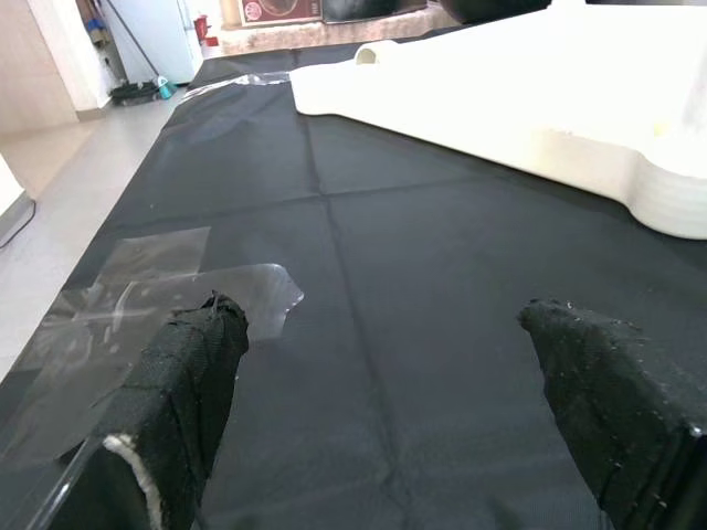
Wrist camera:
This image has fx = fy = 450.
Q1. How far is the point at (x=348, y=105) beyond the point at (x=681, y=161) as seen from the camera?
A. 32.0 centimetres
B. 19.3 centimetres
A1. B. 19.3 centimetres

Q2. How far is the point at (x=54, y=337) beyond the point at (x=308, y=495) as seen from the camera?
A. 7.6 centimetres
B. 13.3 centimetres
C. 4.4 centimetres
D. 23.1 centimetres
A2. A. 7.6 centimetres

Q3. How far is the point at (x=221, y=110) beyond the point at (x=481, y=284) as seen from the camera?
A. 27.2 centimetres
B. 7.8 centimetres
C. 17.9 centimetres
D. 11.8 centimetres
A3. A. 27.2 centimetres

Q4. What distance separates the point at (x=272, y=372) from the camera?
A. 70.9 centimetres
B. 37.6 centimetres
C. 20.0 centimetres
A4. C. 20.0 centimetres

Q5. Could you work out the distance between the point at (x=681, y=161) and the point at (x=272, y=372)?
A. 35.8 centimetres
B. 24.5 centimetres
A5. B. 24.5 centimetres

